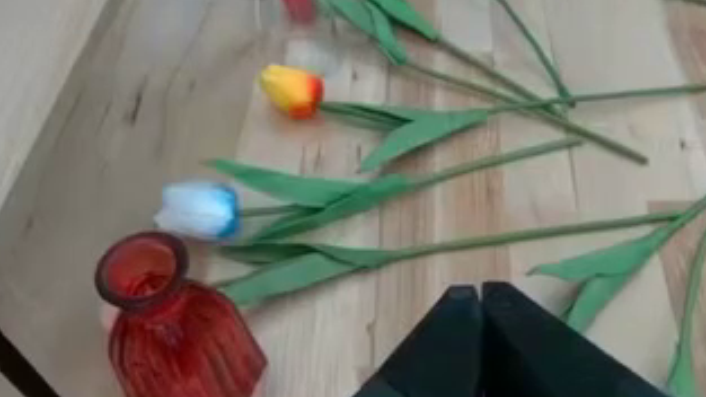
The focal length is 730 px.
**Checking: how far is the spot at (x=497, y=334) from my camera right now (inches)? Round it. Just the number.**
3

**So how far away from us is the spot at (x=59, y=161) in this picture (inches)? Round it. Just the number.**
20

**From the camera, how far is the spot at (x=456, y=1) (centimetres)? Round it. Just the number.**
59

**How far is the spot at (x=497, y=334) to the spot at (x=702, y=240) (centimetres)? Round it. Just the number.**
38

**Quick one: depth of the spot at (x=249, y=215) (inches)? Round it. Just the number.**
18

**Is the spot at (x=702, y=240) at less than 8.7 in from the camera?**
no

